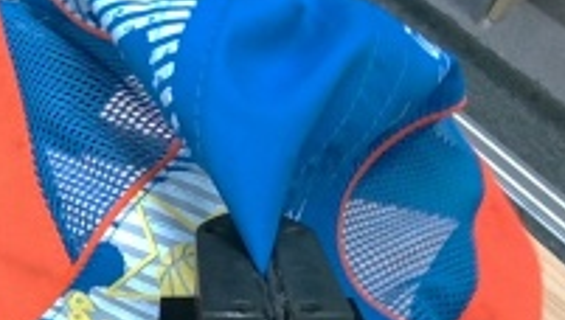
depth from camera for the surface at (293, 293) 8 cm.
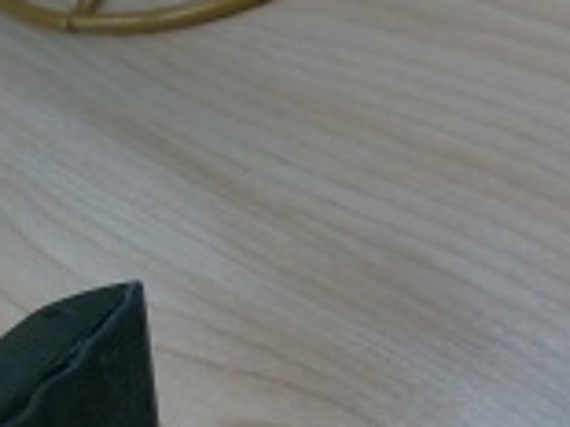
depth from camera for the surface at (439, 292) 16 cm.
